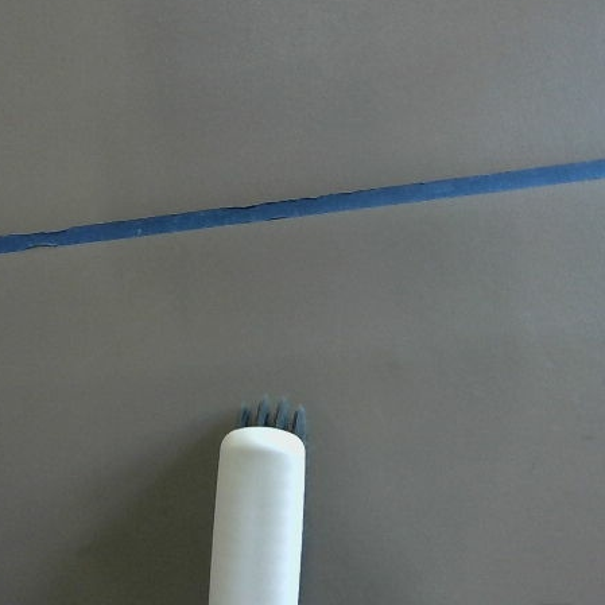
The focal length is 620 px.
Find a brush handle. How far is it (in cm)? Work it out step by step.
Position in the image: (262, 460)
Edge pixels: (216, 514), (302, 519)
Size in the image = sqrt((302 - 216)^2 + (519 - 514)^2) = 86 px
Actual size ≈ 4.0 cm
Distance = focal length * actual size / size in the image = 620 * 4.0 / 86 = 28.8 cm
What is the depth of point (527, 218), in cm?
33.2
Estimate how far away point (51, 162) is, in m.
0.351
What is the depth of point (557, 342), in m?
0.328
